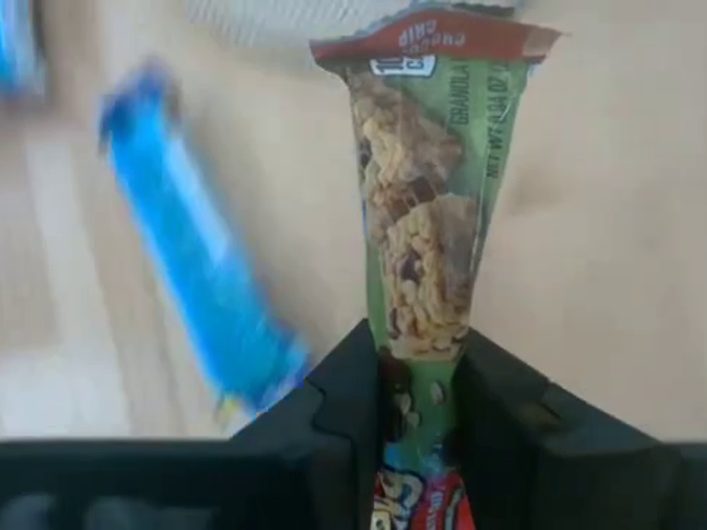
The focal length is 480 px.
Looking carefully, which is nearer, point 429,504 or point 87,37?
point 429,504

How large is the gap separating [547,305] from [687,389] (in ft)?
0.169

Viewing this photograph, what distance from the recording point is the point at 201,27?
186mm

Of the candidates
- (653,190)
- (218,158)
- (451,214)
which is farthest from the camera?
(218,158)

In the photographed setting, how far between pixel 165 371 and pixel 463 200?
0.507ft

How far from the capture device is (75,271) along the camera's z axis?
19.8cm

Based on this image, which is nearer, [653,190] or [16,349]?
[653,190]

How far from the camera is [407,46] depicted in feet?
0.237

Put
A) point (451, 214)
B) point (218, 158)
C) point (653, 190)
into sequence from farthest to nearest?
1. point (218, 158)
2. point (653, 190)
3. point (451, 214)

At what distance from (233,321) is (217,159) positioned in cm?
6.5

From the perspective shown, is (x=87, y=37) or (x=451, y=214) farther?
(x=87, y=37)

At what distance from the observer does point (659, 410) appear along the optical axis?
152 mm

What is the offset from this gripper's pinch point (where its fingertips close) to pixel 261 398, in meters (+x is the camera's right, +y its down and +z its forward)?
(-0.046, 0.027, 0.055)

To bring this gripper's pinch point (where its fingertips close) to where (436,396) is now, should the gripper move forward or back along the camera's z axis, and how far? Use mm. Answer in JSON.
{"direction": "back", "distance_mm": 28}

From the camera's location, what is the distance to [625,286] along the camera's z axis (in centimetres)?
15.5

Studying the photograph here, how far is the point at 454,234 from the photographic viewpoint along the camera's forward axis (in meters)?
0.076

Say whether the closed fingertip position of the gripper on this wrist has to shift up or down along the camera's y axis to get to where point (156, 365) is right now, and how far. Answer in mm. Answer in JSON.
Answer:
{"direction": "down", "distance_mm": 21}

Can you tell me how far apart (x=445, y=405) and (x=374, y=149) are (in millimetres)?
44

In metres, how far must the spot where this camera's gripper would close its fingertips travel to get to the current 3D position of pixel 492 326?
0.064

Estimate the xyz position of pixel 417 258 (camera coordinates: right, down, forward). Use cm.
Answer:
(1.0, -0.1, 7.7)

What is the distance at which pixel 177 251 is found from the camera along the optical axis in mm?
163

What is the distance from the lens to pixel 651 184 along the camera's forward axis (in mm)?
153

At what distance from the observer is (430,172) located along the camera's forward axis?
7.4 centimetres

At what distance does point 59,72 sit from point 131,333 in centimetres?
11.1

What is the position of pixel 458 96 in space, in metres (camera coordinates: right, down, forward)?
(0.016, -0.025, 0.072)

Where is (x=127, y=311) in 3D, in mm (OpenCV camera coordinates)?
(-89, 18, 193)
